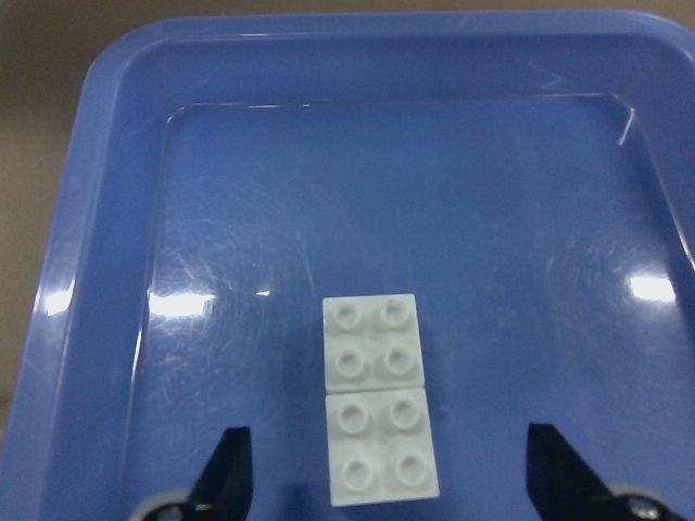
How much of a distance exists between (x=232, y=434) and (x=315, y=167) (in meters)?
0.123

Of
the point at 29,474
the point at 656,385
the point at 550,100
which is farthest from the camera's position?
the point at 550,100

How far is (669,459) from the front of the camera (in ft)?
0.569

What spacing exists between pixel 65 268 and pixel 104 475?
0.229 feet

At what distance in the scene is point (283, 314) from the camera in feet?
0.638

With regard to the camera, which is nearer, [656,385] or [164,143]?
[656,385]

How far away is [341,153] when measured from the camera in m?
0.227

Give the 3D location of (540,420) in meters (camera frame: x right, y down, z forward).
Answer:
(0.067, 0.057, 0.179)

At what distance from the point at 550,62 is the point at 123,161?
0.194 metres

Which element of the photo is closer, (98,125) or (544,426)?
(544,426)

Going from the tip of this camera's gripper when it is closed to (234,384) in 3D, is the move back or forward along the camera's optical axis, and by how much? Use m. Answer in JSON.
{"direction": "forward", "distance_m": 0.023}

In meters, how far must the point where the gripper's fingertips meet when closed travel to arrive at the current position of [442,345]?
0.046

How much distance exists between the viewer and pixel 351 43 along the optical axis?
22.1 centimetres

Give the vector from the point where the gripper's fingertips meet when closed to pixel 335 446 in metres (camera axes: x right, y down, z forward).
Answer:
(-0.016, 0.000, -0.004)

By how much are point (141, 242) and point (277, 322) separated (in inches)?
2.59

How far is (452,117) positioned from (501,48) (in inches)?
1.43

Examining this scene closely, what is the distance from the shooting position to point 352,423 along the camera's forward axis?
159 millimetres

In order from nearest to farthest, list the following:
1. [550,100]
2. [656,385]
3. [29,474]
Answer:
[29,474]
[656,385]
[550,100]

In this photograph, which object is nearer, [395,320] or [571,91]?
[395,320]

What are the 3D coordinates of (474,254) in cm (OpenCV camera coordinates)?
(5.1, -0.2, 20.6)

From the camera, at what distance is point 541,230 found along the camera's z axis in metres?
0.211

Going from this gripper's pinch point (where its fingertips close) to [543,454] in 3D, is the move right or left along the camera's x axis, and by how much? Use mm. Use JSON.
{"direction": "right", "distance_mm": 40}

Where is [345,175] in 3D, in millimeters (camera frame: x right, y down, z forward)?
(-2, -38, 222)

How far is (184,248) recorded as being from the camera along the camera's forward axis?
0.206 m

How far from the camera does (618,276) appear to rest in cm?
20.2

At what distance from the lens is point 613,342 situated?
191 millimetres

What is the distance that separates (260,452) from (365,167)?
0.407 ft
